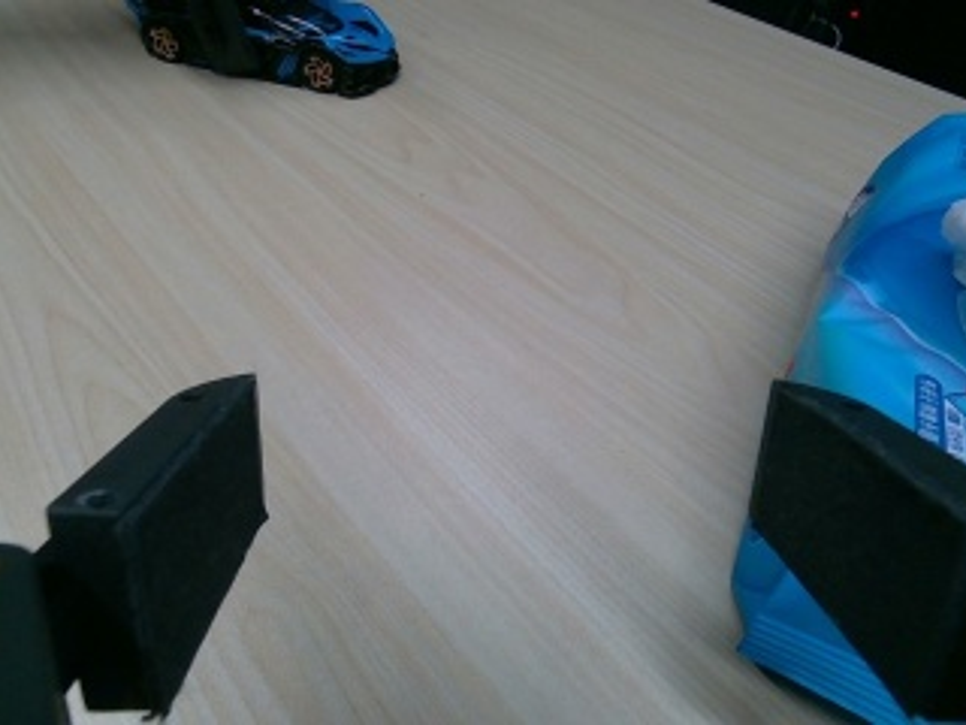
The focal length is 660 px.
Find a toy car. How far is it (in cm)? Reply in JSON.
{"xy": [288, 37], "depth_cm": 34.3}
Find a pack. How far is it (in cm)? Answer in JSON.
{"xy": [922, 315], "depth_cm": 17.2}
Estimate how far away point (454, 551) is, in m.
0.175
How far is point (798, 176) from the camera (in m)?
0.335
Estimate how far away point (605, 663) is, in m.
0.158
